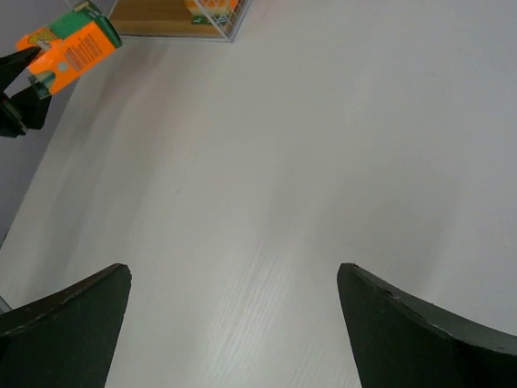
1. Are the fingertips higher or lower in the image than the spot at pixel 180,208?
Lower.
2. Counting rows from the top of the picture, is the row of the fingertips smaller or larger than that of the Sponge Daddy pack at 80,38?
Larger.
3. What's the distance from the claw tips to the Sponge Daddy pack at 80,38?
About 0.431 m.
